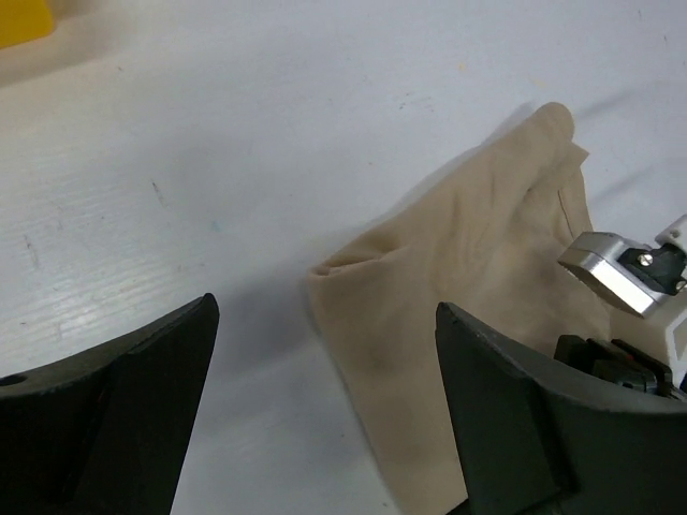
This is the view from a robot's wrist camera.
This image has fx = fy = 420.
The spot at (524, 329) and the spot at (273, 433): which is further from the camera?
spot at (524, 329)
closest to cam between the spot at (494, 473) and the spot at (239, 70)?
spot at (494, 473)
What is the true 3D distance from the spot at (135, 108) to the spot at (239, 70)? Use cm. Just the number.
6.3
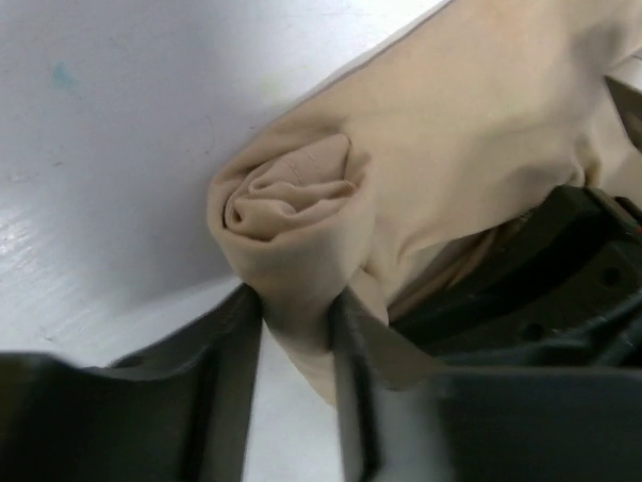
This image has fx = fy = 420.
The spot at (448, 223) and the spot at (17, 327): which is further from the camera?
spot at (448, 223)
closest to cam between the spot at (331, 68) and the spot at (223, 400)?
spot at (223, 400)
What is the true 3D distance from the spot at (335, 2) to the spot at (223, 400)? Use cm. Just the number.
11.6
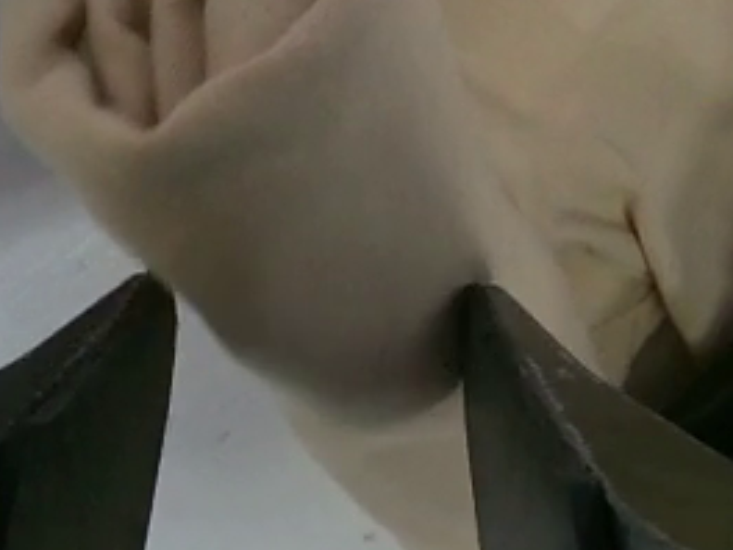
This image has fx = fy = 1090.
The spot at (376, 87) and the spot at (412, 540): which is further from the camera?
spot at (412, 540)
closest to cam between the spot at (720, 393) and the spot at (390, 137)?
spot at (390, 137)
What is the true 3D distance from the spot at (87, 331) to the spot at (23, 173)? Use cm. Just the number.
5.3
